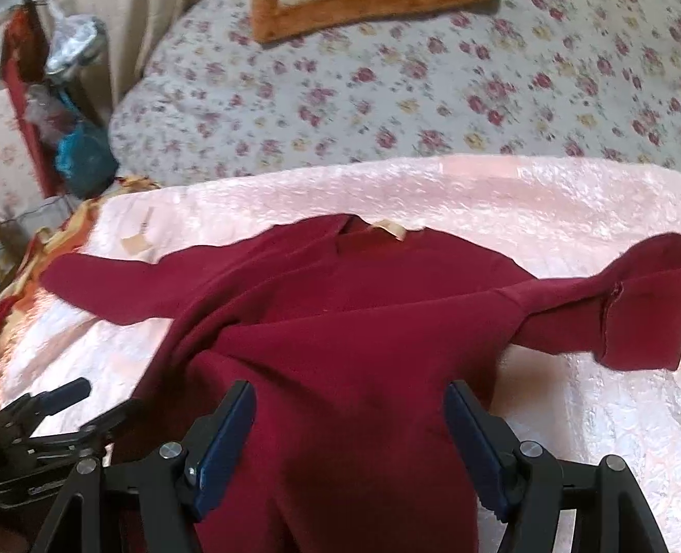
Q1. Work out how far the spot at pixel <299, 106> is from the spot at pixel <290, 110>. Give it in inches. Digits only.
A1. 0.8

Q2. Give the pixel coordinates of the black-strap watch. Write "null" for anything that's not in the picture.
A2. null

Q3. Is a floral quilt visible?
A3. Yes

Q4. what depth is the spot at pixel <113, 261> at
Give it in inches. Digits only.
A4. 17.4

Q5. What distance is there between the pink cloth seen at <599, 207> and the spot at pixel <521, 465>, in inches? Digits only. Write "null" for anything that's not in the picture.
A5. 14.7

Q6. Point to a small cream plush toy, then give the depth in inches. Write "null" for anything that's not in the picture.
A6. null

